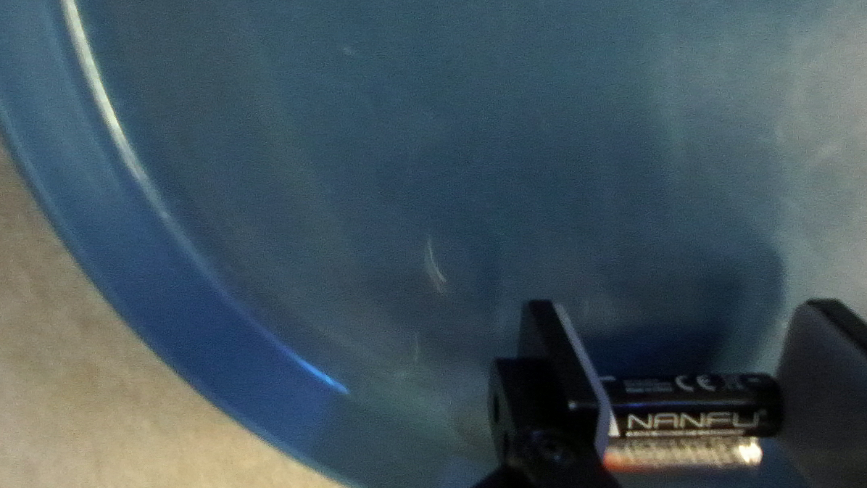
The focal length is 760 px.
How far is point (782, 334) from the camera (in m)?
0.17
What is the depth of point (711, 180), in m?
0.15
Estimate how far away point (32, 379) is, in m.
0.19
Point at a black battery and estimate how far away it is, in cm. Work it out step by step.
Pixel: (684, 405)
Edges: (691, 374), (692, 437)
Size in the image = √((692 - 691)² + (437 - 374)²) = 63 px
Physical size ≈ 1.3 cm
Distance = focal length × physical size / size in the image = 760 × 1.3 / 63 = 15.7 cm
